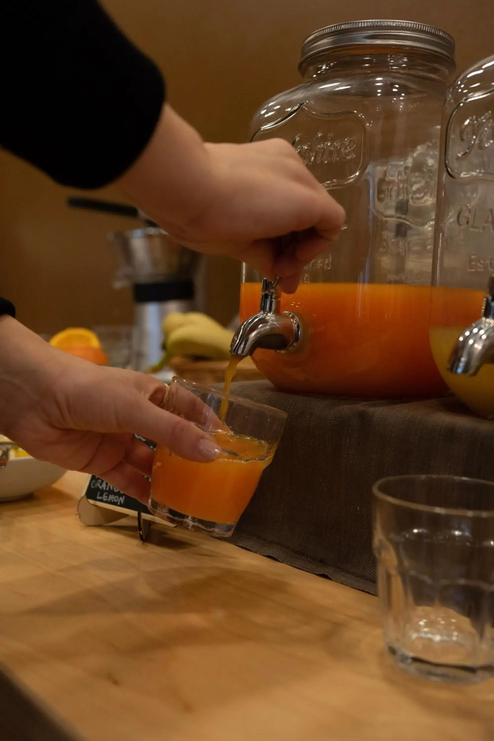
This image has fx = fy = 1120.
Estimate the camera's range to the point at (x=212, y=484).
78.4 centimeters

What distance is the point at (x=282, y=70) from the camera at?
144.1 centimeters

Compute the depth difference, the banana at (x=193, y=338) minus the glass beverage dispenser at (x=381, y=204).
56.8 centimeters

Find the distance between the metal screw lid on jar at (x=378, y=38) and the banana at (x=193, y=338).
63.4 centimeters

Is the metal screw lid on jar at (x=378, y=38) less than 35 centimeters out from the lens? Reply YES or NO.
NO

